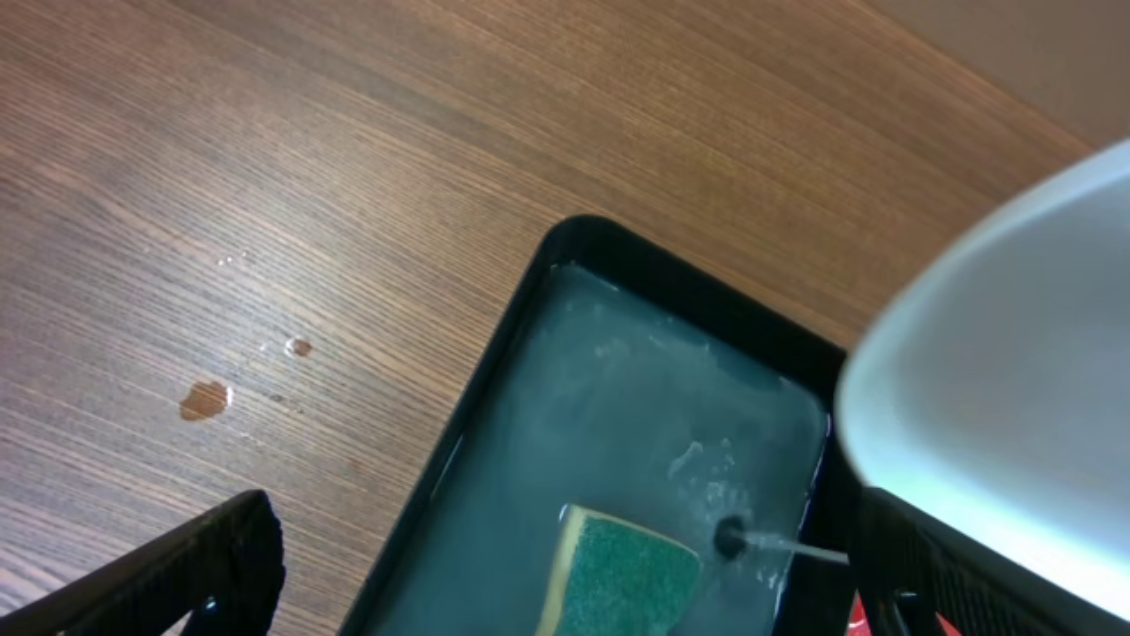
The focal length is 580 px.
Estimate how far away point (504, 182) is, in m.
0.295
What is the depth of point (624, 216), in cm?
30.6
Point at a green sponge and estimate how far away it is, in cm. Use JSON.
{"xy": [625, 571], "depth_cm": 23.0}
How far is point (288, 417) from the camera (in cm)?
24.3
